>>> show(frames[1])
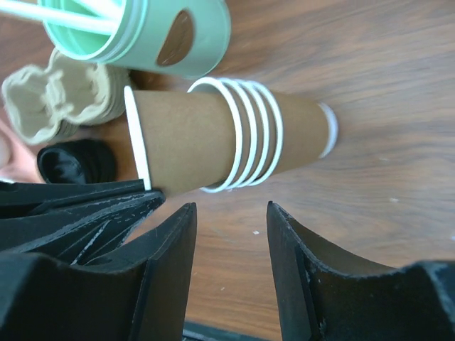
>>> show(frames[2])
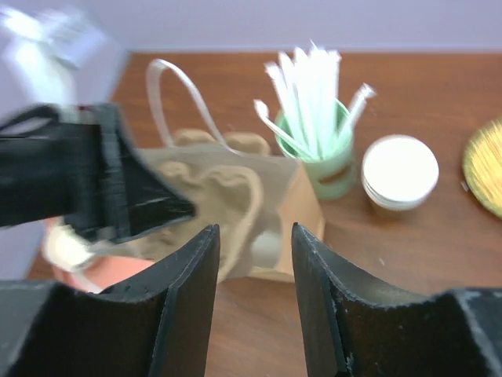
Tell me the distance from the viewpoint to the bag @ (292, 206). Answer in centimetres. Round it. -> 28 cm
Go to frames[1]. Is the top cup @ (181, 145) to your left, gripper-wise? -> yes
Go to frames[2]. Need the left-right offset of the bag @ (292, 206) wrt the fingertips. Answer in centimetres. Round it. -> 3 cm right
